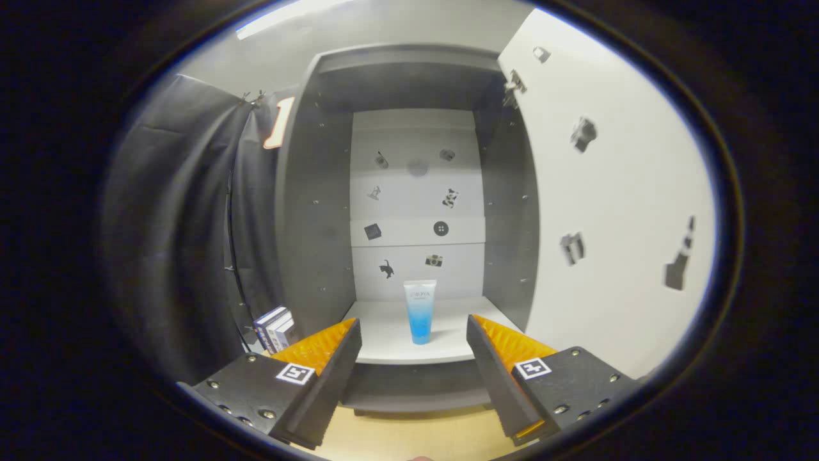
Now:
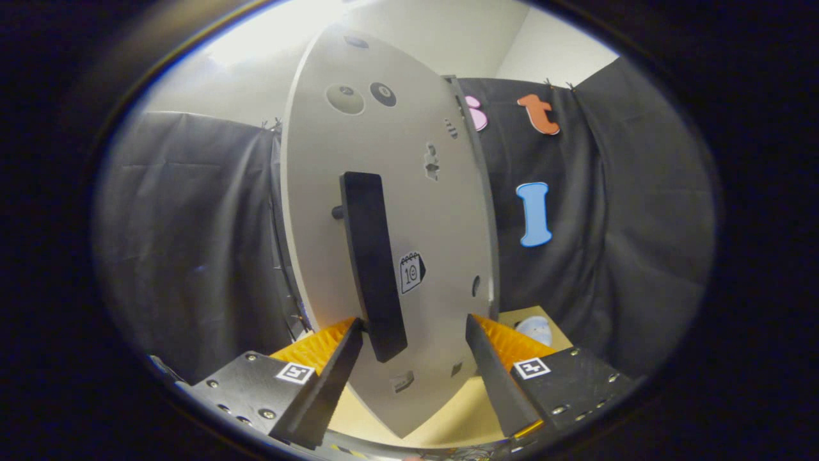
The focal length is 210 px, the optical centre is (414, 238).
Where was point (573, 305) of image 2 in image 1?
hidden
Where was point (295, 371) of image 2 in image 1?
on the gripper
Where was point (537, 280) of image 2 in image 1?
hidden
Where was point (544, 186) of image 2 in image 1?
hidden
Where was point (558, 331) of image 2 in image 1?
hidden
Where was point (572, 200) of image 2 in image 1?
hidden
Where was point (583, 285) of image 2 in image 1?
hidden
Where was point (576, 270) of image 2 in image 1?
hidden
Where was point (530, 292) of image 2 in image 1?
hidden
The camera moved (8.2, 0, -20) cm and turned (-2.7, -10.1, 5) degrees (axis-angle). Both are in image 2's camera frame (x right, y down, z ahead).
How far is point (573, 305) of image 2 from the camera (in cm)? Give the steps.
Match in image 1: hidden, so can't triangulate
Estimated depth ≈ 85.5 cm
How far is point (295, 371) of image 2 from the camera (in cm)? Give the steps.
Match in image 1: it moves with the camera, so can't triangulate
Estimated depth ≈ 6.5 cm
